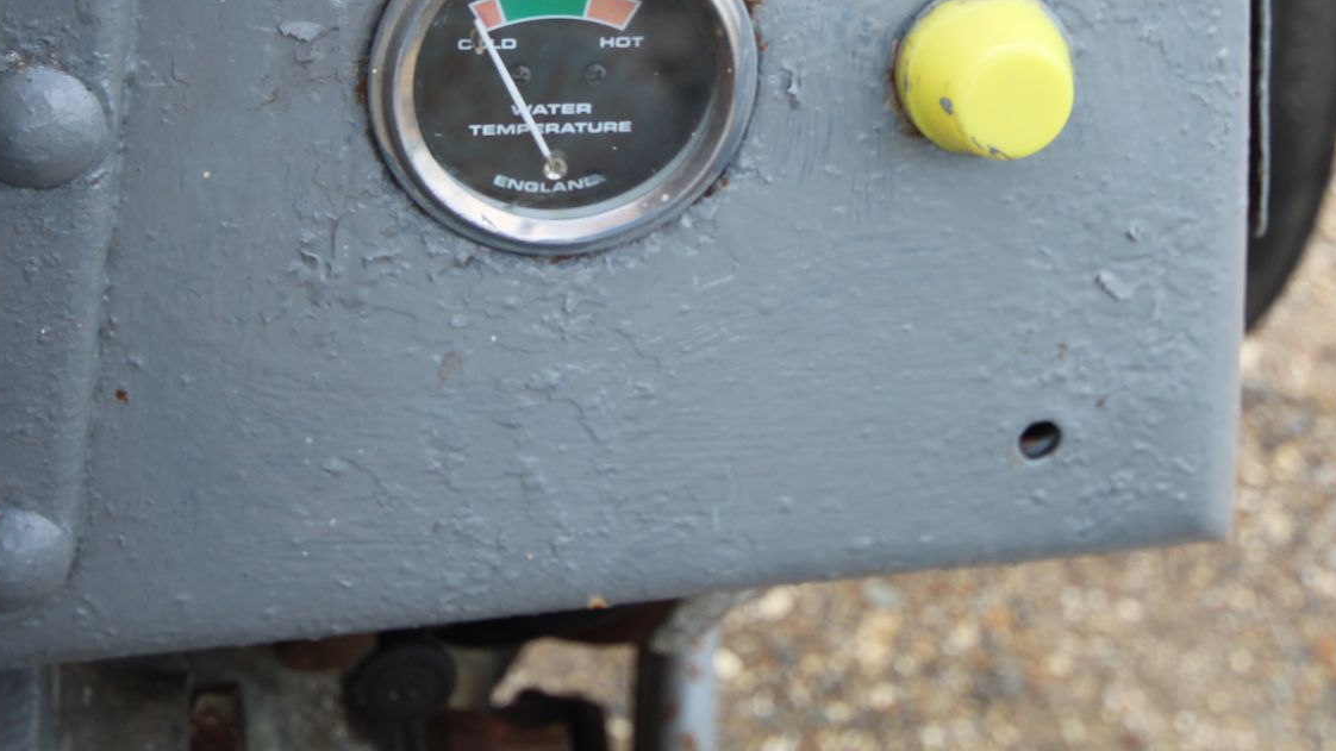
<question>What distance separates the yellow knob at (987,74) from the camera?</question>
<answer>422mm.</answer>
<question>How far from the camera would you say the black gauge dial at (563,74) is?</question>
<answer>430mm.</answer>
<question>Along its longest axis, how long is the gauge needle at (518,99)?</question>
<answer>28mm.</answer>
